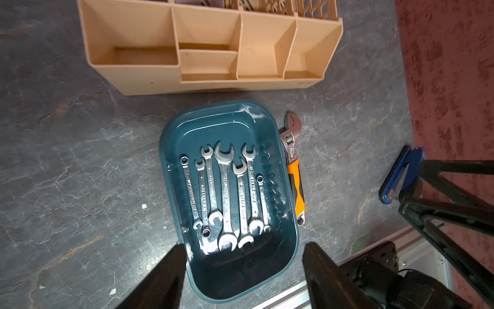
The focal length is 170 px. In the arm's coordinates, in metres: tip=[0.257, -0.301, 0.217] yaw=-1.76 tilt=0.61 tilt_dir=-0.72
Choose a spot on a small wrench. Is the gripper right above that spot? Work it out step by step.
Small wrench: at (256, 223)
Where the gripper would land: (204, 191)
Error right in the image ≈ 0.090 m
Error up in the image ≈ -0.057 m
Image right, in the arm's axes = (cos(yaw), sin(yaw)) = (cos(-1.76), sin(-1.76)) = (-0.188, -0.982)
Image up, in the arm's axes = (-sin(yaw), cos(yaw)) = (0.982, -0.188)
Move = error right * image right + error up * image up = 0.090 * (-0.188, -0.982) + (-0.057) * (0.982, -0.188) = (-0.073, -0.078) m
Goal = tip + move = (0.257, -0.301) + (-0.073, -0.078) = (0.184, -0.379) m
Distance to move = sqrt((-0.073)^2 + (-0.078)^2) = 0.107 m
Lined up (within 0.02 m)? 0.107 >= 0.02, so no
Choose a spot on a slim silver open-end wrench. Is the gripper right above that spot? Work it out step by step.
Slim silver open-end wrench: at (184, 160)
Where the gripper would land: (204, 191)
Error right in the image ≈ -0.033 m
Error up in the image ≈ 0.049 m
Image right, in the arm's axes = (cos(yaw), sin(yaw)) = (cos(-1.76), sin(-1.76)) = (-0.188, -0.982)
Image up, in the arm's axes = (-sin(yaw), cos(yaw)) = (0.982, -0.188)
Move = error right * image right + error up * image up = -0.033 * (-0.188, -0.982) + 0.049 * (0.982, -0.188) = (0.054, 0.023) m
Goal = tip + move = (0.257, -0.301) + (0.054, 0.023) = (0.311, -0.278) m
Distance to move = sqrt(0.054^2 + 0.023^2) = 0.059 m
Lined up (within 0.02 m)? 0.059 >= 0.02, so no
